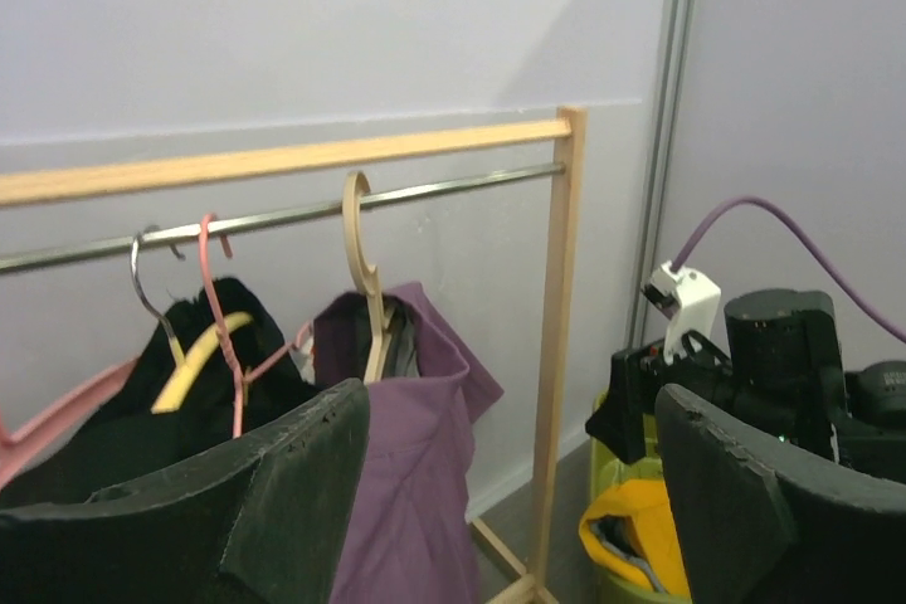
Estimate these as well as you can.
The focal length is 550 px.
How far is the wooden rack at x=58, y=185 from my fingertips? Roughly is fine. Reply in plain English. 235 millimeters from the fingertips.
